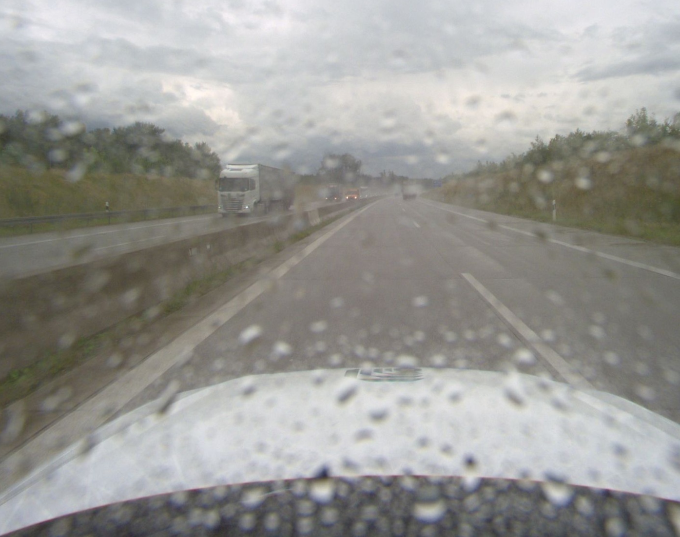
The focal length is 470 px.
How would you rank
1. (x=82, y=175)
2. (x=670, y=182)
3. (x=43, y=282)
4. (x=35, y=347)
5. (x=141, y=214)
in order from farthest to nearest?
(x=82, y=175), (x=670, y=182), (x=141, y=214), (x=43, y=282), (x=35, y=347)

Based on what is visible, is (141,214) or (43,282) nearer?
(43,282)

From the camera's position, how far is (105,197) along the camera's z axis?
36.8 meters

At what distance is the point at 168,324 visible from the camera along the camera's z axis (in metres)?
8.19

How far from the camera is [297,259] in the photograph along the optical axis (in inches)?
426

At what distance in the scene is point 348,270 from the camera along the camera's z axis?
920 centimetres

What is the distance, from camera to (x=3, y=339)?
4.21 metres

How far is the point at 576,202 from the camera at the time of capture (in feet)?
96.4

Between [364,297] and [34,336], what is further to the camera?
[364,297]

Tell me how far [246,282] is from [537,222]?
18356 mm

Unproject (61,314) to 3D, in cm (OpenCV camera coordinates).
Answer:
(-274, 40, 507)

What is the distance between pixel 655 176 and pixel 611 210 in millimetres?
3368

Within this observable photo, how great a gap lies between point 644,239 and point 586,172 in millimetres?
23756

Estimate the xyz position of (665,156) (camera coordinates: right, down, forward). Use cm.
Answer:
(1901, -638, 2547)

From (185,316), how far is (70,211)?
2703 centimetres

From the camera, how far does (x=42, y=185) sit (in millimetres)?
32262

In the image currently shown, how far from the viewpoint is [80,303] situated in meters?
5.36

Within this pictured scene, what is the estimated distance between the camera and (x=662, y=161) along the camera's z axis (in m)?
24.8

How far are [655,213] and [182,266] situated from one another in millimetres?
20197

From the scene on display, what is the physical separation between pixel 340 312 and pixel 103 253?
10.1ft

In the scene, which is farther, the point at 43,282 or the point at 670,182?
the point at 670,182

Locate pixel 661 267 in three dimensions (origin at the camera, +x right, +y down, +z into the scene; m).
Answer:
(6.17, -0.02, 8.70)

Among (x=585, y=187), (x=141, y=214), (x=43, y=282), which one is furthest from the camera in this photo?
(x=585, y=187)
